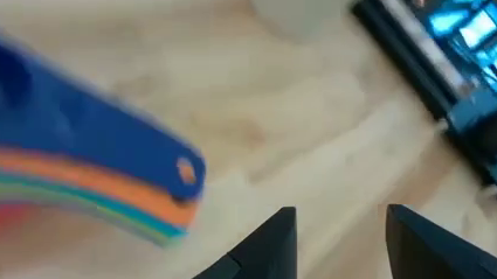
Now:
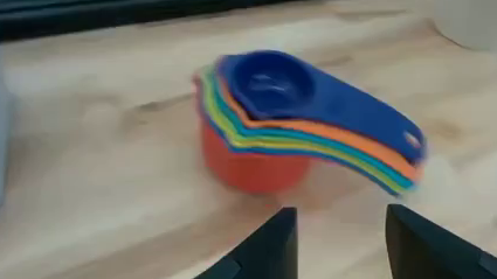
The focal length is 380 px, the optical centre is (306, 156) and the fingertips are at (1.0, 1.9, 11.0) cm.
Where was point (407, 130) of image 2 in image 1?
[182, 155]
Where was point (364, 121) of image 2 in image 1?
[111, 147]
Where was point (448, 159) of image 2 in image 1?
[244, 171]
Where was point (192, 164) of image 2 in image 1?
out of view
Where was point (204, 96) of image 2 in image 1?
out of view
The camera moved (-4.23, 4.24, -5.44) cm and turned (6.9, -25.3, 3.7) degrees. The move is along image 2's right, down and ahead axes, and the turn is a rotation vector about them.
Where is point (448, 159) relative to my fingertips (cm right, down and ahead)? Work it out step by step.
Same point in image 1: (244, 171)
Lens distortion: small
With the camera's turn undone = (244, 171) rotated by (-6.9, 25.3, -3.7) degrees = (418, 218)
Disparity in y = 218 - 159 = 59 px
Pixels from centre = 218 - 156 = 62 px
Depth = (focal length * move down - pixels from centre * move ahead) / disparity = (380 * 4.24 - 62 * (-5.44)) / 59 = (1611.2 - (-337.28)) / 59 = 1948.48 / 59 = 33.0 cm
Right of the camera = (x - centre x) * depth / focal length = (448 - 306) * 33.0 / 380 = 12.3 cm
Down from the camera = (y - centre y) * depth / focal length = (159 - 156) * 33.0 / 380 = 0.3 cm
From the fingertips = (right, down, depth) - fingertips = (12.3, 0.3, 33.0) - (1.0, 1.9, 11.0) = (11.3, -1.6, 22.0) cm
If I closed now, would that point be between the fingertips? no
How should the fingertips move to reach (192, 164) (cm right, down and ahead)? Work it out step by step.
Same point in image 1: out of view, so can't triangulate
Depth: about 26.8 cm
Right of the camera = (x - centre x) * depth / focal length = (192 - 306) * 26.8 / 380 = -8.0 cm
Down from the camera = (y - centre y) * depth / focal length = (164 - 156) * 26.8 / 380 = 0.6 cm
From the fingertips = (right, down, depth) - fingertips = (-8.0, 0.6, 26.8) - (1.0, 1.9, 11.0) = (-9.0, -1.3, 15.8) cm
If I closed now, would that point be between the fingertips? no
